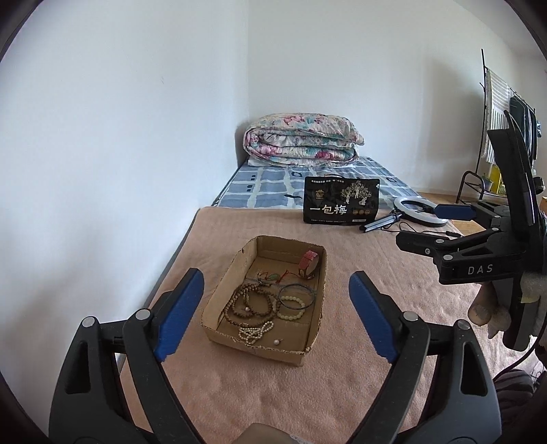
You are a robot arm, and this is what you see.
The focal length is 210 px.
which is deeper the red-corded green pendant seen at (x=274, y=277) or the shallow cardboard tray seen at (x=313, y=335)
Answer:
The red-corded green pendant.
Estimate how far from the lens the folded floral quilt seen at (x=301, y=140) is. Measure in cm. No need to be exact.
Answer:
122 cm.
what is distance of the spot at pixel (x=261, y=146) to the camera
Measure in cm. No need to be exact.
Answer:
121 cm.
So how far away from us is the black printed bag seen at (x=342, y=205) in this picture in cm? No need to be exact.
Answer:
62 cm.
farther from camera: the red watch seen at (x=308, y=263) than the small pearl seen at (x=275, y=342)? (yes/no)
Answer:
Yes.
The spot at pixel (x=114, y=296) and the spot at pixel (x=281, y=182): which one is nearer to the camera?
Answer:
The spot at pixel (x=114, y=296).
What is the direct line distance between the folded floral quilt seen at (x=301, y=140) and the shallow cardboard tray seen at (x=313, y=335) in cm? No need to be exact.
Answer:
114 cm.
